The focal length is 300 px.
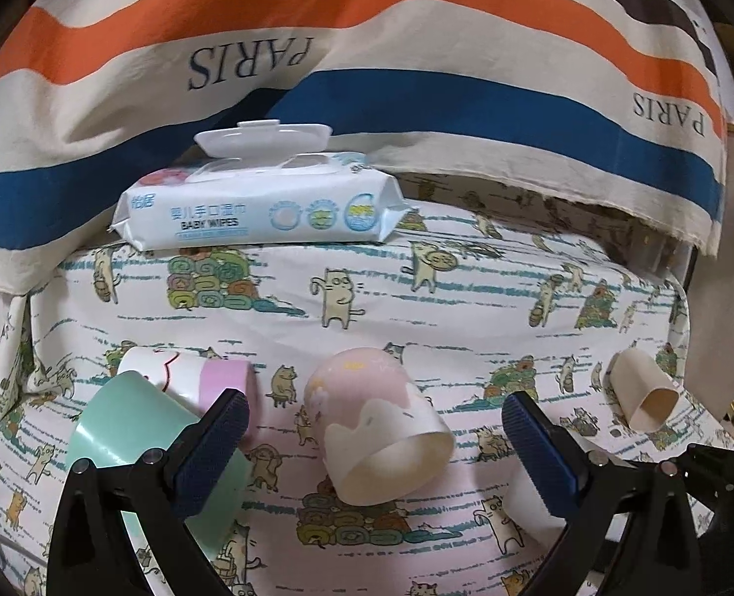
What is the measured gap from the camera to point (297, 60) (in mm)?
208

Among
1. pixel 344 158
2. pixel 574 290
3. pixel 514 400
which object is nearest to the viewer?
pixel 514 400

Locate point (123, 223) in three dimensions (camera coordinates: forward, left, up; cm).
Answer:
(16.2, 17.8, 5.5)

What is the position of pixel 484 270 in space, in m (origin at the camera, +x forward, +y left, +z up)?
(0.237, -0.097, 0.023)

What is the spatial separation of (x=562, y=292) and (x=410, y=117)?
0.227m

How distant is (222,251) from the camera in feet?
0.649

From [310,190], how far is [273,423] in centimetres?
19.3

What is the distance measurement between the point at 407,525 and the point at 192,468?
6.51 inches

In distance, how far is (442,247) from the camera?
235 mm

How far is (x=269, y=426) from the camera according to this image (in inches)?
9.29

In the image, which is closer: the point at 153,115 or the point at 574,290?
the point at 153,115

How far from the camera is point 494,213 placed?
1.165ft

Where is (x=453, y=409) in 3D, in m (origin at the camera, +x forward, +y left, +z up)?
(0.278, -0.086, -0.112)

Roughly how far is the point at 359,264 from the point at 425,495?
0.181 meters

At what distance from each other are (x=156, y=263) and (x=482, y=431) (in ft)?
1.036

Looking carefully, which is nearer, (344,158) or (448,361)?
(344,158)

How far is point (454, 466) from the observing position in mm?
213

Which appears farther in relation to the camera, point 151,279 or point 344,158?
point 344,158

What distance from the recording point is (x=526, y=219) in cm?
37.2

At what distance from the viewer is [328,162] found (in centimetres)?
21.3

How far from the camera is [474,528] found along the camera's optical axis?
0.158 m

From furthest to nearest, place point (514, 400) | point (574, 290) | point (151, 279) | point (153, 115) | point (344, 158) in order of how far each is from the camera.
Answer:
1. point (574, 290)
2. point (344, 158)
3. point (151, 279)
4. point (153, 115)
5. point (514, 400)

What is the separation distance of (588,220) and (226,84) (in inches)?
21.67
